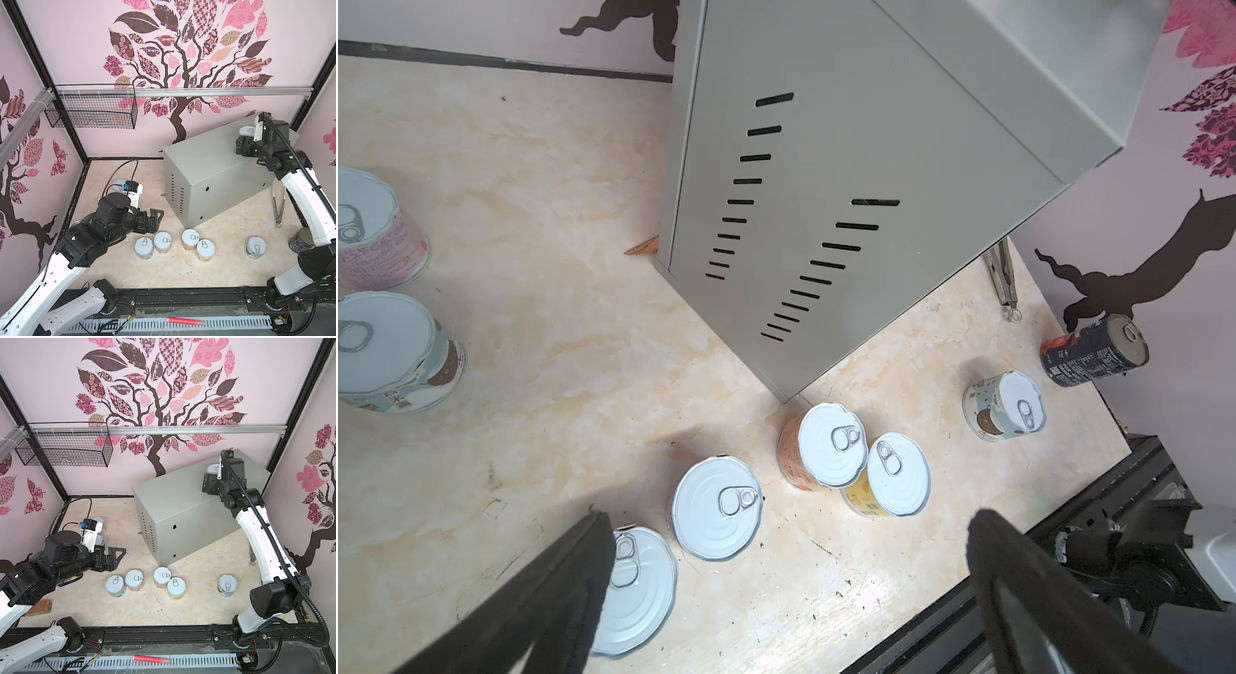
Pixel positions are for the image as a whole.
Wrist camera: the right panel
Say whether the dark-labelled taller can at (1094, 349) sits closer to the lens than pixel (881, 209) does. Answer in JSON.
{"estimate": false}
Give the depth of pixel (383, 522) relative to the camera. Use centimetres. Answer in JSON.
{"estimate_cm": 28.5}
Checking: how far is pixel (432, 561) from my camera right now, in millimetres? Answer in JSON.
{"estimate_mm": 288}
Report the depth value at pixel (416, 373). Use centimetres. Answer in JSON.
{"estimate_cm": 27.7}
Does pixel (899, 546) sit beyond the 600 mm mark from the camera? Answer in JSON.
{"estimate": false}
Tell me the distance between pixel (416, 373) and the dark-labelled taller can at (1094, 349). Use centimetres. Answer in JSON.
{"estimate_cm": 75.5}
